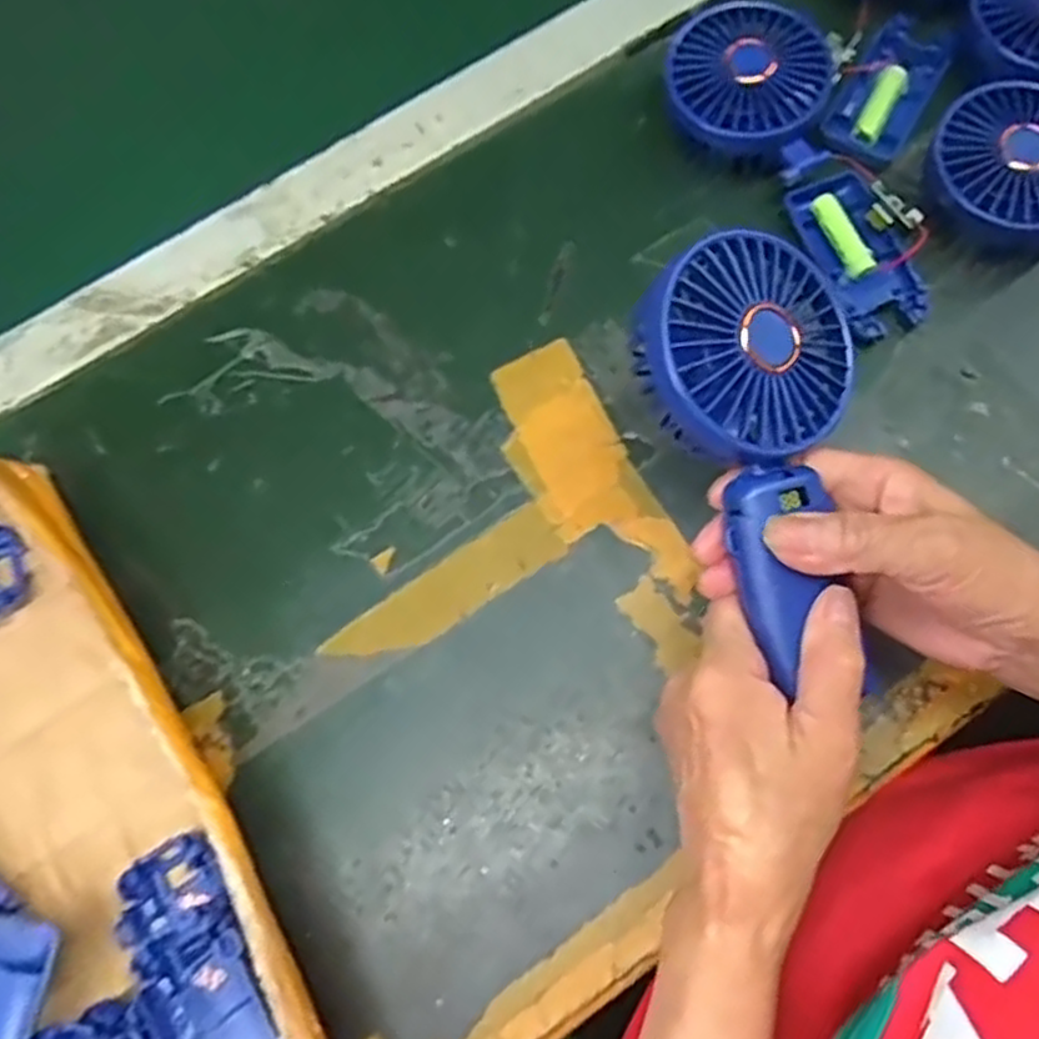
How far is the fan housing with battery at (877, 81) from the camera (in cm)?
49.0
